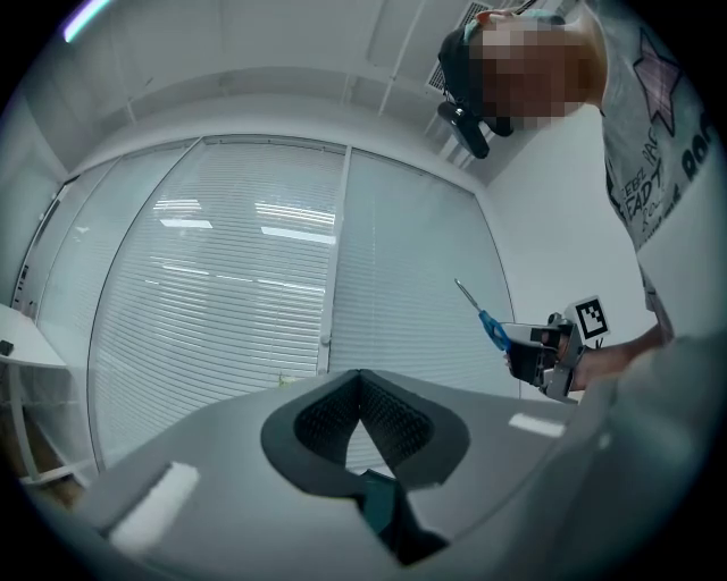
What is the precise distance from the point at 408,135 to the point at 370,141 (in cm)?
59.4

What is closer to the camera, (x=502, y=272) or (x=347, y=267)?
(x=347, y=267)

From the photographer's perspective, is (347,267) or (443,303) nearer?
(347,267)

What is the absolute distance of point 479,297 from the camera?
0.821 m

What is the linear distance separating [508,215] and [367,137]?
4.506 feet

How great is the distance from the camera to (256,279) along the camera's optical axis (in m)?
0.553

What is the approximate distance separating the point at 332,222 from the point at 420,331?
59.3 centimetres

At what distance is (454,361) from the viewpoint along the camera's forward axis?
2.145 ft

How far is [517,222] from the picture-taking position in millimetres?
1106

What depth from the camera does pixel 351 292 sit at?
2.083 feet

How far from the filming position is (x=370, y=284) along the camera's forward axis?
26.27 inches

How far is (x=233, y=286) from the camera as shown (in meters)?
0.521

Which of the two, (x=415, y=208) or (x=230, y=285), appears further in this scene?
(x=415, y=208)

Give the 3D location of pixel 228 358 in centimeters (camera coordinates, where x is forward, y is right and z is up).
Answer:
(44.8, -42.9, -22.5)

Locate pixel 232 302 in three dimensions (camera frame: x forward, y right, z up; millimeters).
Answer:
(505, -445, -48)

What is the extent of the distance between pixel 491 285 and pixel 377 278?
739 millimetres

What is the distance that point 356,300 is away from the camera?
0.629 meters
